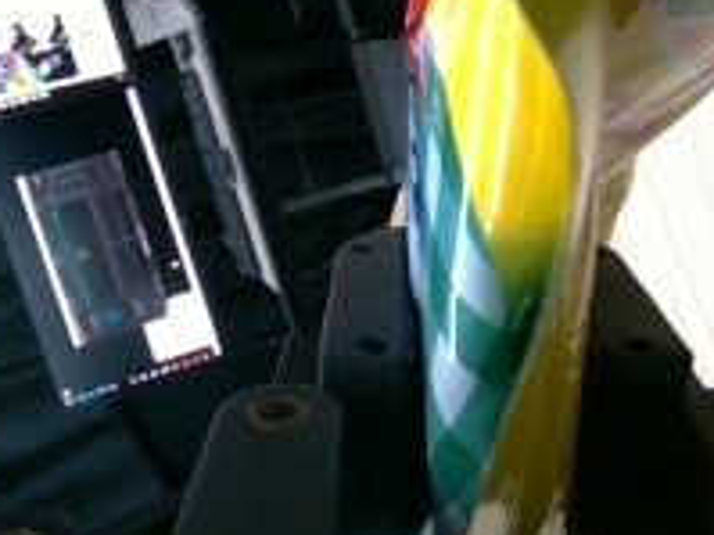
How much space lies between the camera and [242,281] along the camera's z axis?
1923 millimetres

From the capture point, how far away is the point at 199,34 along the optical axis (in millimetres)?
1355

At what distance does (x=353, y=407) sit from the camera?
0.081 m

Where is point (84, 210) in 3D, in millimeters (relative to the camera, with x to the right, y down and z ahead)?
(-594, -124, 1772)

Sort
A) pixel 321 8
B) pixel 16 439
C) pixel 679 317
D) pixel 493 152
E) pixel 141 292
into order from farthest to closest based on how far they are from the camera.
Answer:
pixel 16 439
pixel 141 292
pixel 321 8
pixel 679 317
pixel 493 152

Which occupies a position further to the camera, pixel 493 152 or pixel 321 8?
pixel 321 8

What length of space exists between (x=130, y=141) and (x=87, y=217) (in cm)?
19.2

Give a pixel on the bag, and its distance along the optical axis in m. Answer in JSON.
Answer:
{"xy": [507, 138], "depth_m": 0.064}

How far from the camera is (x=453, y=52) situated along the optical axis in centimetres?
6.7

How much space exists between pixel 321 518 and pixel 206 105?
1542 mm

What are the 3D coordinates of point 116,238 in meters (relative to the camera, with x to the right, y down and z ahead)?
(-0.531, -0.062, 1.790)

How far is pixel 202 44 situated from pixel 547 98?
1368 millimetres

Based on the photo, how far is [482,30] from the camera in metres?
0.064

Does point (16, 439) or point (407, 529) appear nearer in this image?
point (407, 529)

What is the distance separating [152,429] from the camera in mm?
1962

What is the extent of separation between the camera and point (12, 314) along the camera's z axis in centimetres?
216.2

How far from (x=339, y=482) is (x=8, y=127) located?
183.6cm

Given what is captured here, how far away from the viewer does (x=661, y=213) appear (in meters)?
0.375
